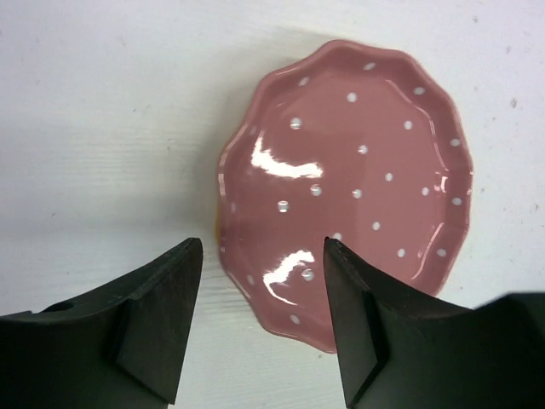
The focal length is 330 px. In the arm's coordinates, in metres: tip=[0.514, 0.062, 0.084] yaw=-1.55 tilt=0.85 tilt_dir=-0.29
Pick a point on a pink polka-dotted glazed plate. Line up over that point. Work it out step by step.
Pink polka-dotted glazed plate: pixel (347, 151)
Spot straight below the gripper: (238, 231)
Error right in the image ~ 0.071 m
Error up in the image ~ 0.048 m
Image right, in the arm's axes = (cos(yaw), sin(yaw)) = (cos(-1.55), sin(-1.55)) = (0.021, -1.000)
Image up, in the arm's axes = (-sin(yaw), cos(yaw)) = (1.000, 0.021)
Move = error right * image right + error up * image up = 0.071 * (0.021, -1.000) + 0.048 * (1.000, 0.021) = (0.049, -0.070) m
Target = tip + move = (0.514, 0.062) + (0.049, -0.070) = (0.563, -0.008) m
Length of the move = sqrt(0.049**2 + (-0.070)**2) = 0.085 m
Lined up before moving (within 0.02 m)? 0.085 >= 0.02, so no
